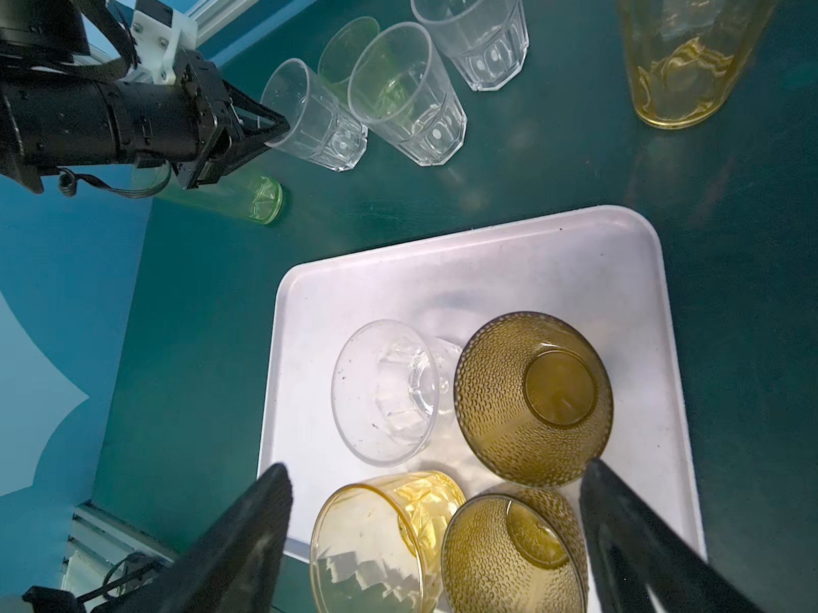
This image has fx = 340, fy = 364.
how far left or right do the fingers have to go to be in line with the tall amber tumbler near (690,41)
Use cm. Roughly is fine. Maybe 14 cm to the right.
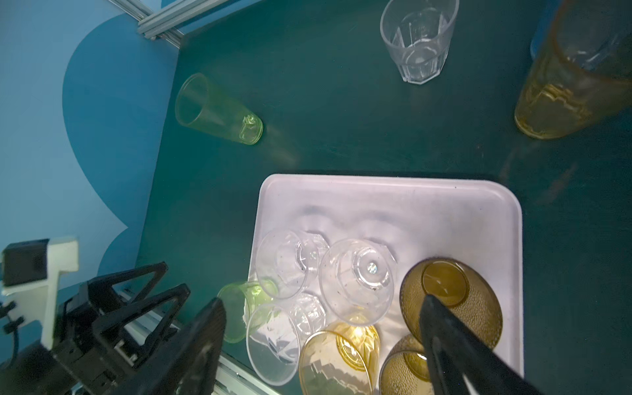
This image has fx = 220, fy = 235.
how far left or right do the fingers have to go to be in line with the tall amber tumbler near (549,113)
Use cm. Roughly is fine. Maybe 22 cm to the right.
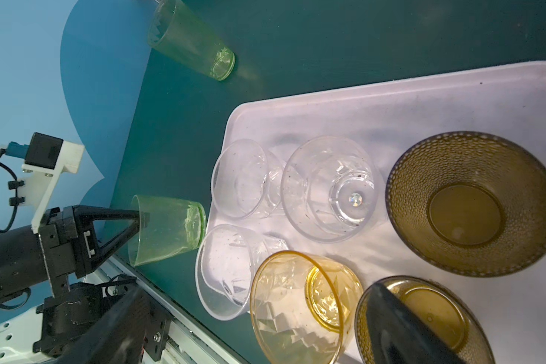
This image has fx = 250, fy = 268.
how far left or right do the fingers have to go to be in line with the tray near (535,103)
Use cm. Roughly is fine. Maybe 23 cm to the right.
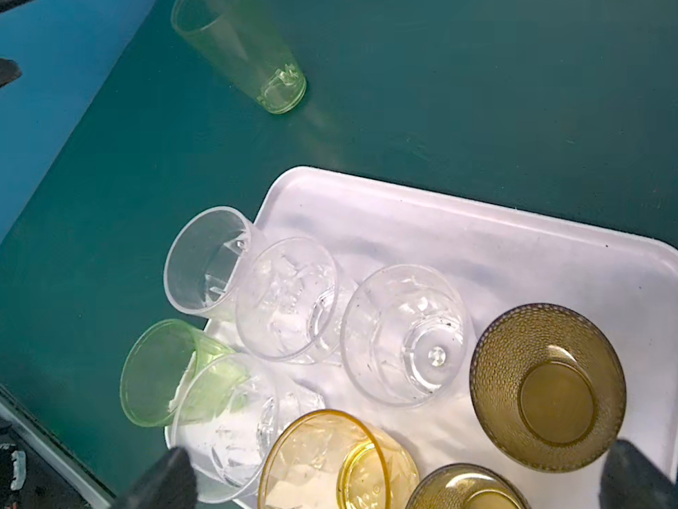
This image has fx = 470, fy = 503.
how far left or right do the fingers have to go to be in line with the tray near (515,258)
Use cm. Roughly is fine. Maybe 10 cm to the right.
